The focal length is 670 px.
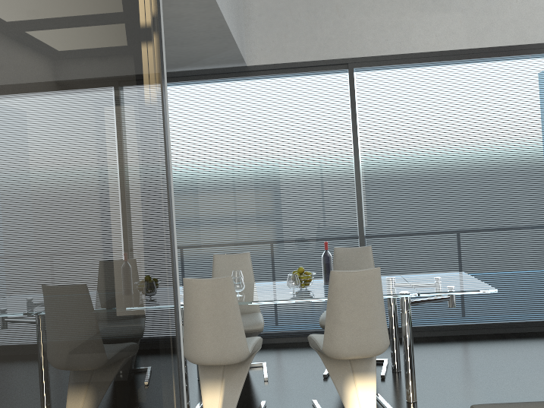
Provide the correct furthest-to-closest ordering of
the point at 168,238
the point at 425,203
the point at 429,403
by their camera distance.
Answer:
the point at 425,203, the point at 429,403, the point at 168,238

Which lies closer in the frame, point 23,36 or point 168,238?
point 23,36

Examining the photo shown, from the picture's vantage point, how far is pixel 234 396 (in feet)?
14.3

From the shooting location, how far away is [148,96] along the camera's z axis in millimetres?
2862

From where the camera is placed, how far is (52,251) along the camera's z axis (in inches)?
66.6

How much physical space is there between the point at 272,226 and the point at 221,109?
4.10ft

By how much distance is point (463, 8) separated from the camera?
21.0 ft

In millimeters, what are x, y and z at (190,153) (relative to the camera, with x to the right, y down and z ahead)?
(-799, -500, 6585)

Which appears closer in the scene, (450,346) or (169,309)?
(169,309)

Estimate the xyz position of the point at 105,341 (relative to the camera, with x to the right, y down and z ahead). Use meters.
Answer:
(-0.52, 0.42, 2.08)

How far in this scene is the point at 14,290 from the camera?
1.46 metres

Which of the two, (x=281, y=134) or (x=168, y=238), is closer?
(x=168, y=238)

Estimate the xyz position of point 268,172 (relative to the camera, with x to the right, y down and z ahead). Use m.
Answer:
(-0.04, -0.30, 6.53)

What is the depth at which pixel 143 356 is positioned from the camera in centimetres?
253

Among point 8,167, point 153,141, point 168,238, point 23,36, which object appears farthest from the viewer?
point 168,238

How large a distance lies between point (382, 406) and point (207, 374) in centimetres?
118

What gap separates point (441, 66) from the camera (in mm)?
6424

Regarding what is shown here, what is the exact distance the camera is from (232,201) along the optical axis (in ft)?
21.5

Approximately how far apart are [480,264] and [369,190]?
4.09 feet

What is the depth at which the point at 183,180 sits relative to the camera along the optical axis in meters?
6.57

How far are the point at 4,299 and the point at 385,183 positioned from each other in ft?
17.5

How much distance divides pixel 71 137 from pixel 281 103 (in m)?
4.73

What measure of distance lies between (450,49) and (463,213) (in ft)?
5.12
